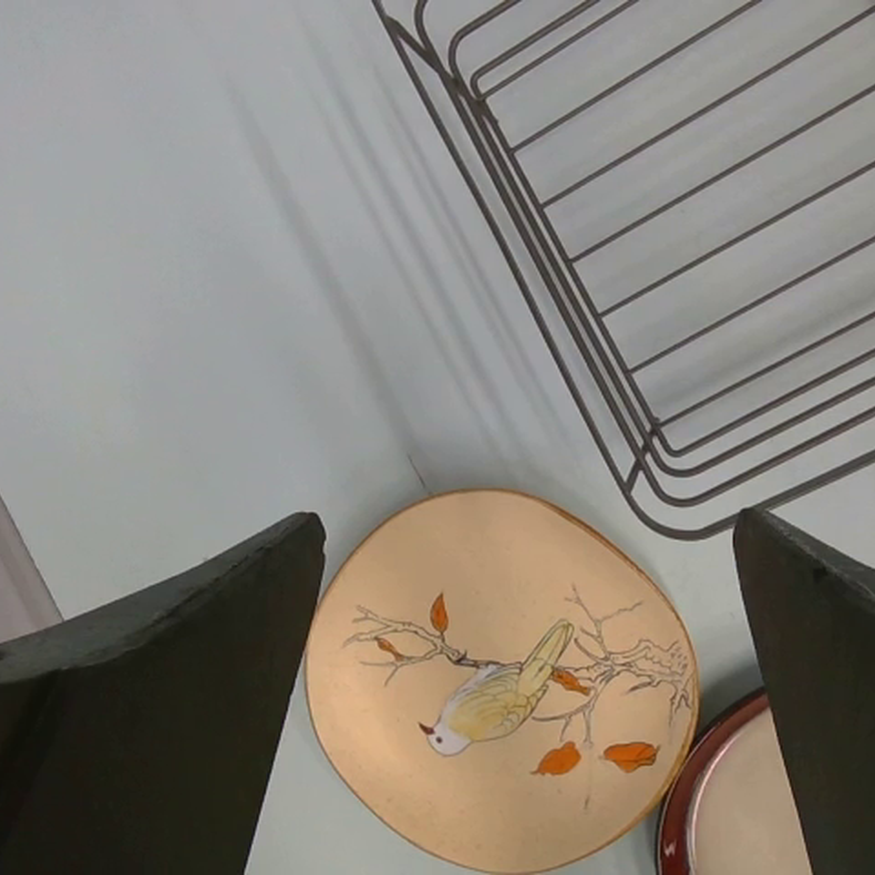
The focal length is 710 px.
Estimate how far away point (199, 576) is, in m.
0.11
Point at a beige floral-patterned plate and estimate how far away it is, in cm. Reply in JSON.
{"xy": [502, 679], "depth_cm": 38.3}
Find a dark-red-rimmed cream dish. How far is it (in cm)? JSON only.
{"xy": [730, 821], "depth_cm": 37.0}
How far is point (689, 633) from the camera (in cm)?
37.3
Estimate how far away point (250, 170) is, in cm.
38.3
